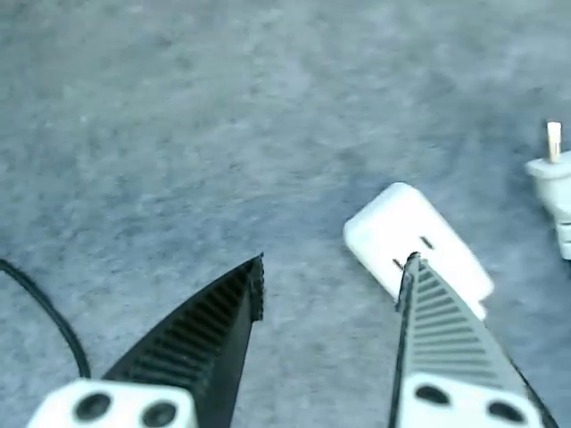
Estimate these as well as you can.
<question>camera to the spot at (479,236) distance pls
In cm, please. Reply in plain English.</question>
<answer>Seen from the camera, the spot at (479,236) lies at a depth of 15.5 cm.</answer>
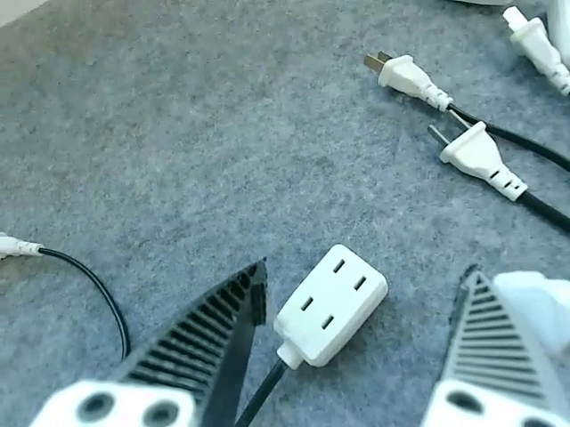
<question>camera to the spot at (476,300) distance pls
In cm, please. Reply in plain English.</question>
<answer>Seen from the camera, the spot at (476,300) lies at a depth of 10.5 cm.</answer>
